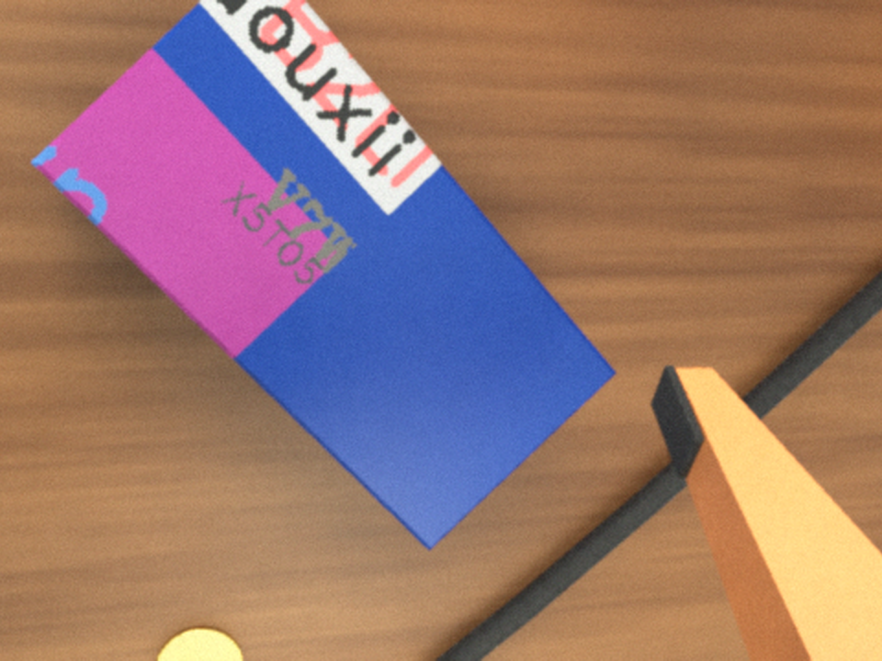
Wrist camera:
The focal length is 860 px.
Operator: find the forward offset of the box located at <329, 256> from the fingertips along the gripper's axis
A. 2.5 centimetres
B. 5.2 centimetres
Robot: A.
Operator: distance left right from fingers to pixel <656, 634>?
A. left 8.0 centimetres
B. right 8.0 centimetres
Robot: B.
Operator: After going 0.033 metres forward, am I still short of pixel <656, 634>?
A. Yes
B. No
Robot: B.
